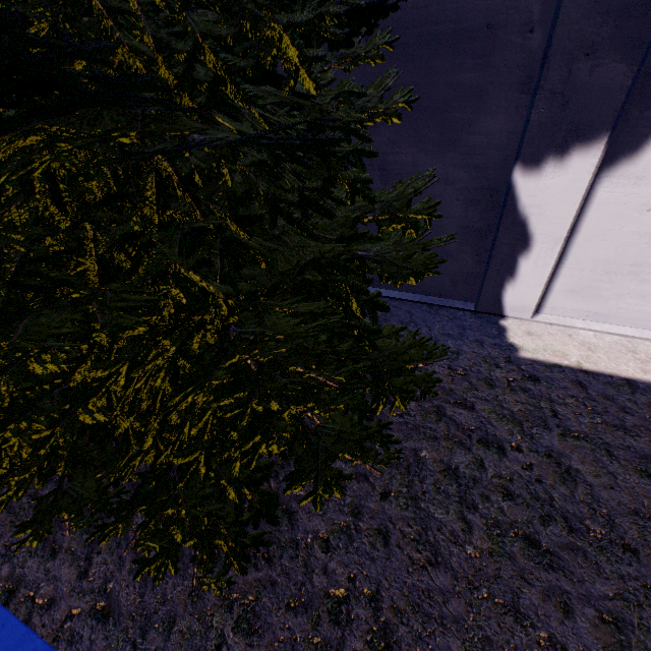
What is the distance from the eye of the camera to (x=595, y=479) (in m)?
3.93

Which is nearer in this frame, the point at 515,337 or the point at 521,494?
the point at 521,494

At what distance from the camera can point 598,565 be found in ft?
10.9

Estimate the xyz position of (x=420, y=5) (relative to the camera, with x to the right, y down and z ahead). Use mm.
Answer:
(1171, -3939, 4008)

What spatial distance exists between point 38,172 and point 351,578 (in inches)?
165

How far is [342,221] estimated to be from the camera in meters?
3.70

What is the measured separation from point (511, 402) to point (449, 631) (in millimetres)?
2921

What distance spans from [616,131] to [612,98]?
50 cm

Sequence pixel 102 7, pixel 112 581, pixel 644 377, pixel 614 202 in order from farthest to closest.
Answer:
1. pixel 644 377
2. pixel 614 202
3. pixel 112 581
4. pixel 102 7

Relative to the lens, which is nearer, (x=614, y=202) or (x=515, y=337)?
(x=614, y=202)

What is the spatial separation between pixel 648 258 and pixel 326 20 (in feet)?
18.5

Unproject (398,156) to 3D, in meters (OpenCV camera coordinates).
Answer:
(1.16, -2.71, 5.21)

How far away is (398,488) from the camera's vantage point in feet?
13.3

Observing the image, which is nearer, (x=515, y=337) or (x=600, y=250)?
(x=600, y=250)

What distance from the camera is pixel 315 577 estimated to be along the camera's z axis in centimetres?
348

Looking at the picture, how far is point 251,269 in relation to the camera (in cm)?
269

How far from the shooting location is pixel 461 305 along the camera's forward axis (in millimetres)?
6414

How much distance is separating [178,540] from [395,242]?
12.9ft

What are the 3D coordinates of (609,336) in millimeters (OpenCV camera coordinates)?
(4852, 182, 5555)

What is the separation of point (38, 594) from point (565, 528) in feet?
19.3

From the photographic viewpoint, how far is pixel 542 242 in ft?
16.5

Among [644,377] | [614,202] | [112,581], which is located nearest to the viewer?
[112,581]

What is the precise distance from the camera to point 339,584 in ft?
11.2
